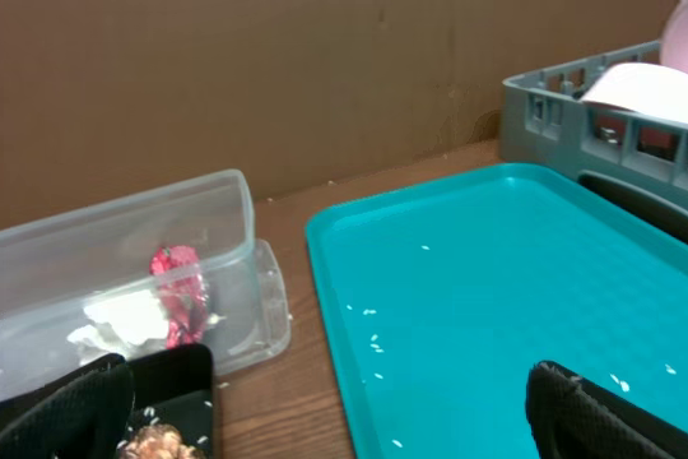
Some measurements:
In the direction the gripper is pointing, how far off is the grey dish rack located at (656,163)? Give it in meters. Approx. 0.285 m.
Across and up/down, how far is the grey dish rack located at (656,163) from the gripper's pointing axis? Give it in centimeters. Right by 29.1 cm; down by 3.5 cm.
